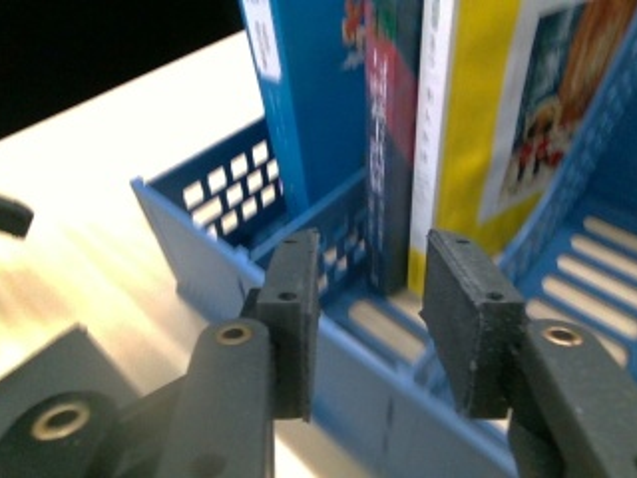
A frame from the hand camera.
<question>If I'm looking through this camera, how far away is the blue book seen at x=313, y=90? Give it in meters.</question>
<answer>around 0.228m</answer>
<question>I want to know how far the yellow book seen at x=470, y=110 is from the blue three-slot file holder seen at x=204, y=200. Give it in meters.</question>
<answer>around 0.160m</answer>
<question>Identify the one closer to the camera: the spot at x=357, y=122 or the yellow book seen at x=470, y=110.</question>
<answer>the yellow book seen at x=470, y=110</answer>
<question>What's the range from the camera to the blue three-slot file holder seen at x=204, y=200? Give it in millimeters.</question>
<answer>around 265mm</answer>
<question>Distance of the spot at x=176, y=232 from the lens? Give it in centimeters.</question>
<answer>around 21.5cm</answer>
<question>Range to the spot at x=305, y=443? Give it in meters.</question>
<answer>around 0.220m</answer>
